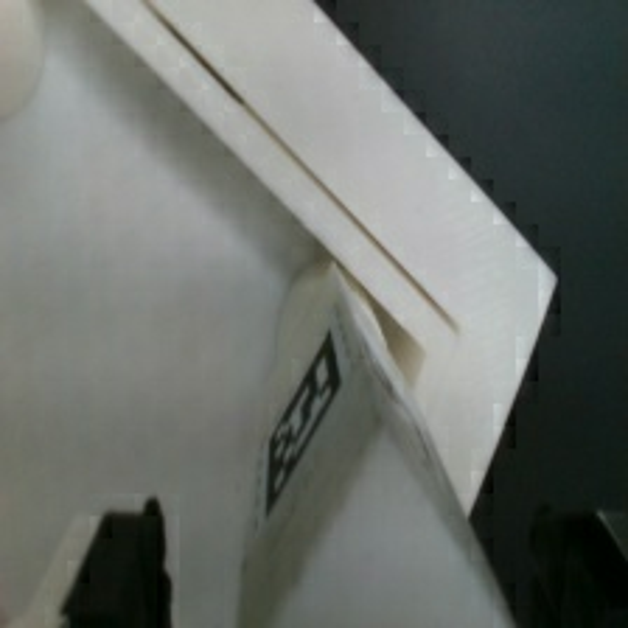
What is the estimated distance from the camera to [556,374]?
0.519ft

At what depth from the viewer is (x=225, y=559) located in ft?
0.521

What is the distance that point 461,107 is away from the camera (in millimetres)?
144

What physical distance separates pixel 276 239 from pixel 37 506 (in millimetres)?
97

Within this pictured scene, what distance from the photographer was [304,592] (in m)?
0.061

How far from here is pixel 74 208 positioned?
140mm

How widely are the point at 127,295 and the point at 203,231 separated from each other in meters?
0.027

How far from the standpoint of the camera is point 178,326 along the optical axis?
14.6 cm

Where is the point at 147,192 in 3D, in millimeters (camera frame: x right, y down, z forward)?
(-54, -21, 140)

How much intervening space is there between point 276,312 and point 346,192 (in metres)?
0.042

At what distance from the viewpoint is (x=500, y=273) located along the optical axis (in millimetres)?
122

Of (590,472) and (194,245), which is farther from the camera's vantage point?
(590,472)

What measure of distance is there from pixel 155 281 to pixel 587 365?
15.0cm

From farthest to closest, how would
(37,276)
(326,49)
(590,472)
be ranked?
(590,472) → (37,276) → (326,49)

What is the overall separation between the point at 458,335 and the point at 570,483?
0.248 ft

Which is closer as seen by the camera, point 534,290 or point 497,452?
point 534,290

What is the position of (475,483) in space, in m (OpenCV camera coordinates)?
(0.045, 0.029, 0.129)

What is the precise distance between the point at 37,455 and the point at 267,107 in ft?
0.349

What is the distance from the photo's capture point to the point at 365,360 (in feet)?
0.245

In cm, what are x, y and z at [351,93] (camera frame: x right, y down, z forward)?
(0.9, -3.1, 11.3)

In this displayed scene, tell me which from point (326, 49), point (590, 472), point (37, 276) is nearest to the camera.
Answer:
point (326, 49)

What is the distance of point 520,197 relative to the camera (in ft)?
0.488

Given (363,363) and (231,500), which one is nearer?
(363,363)
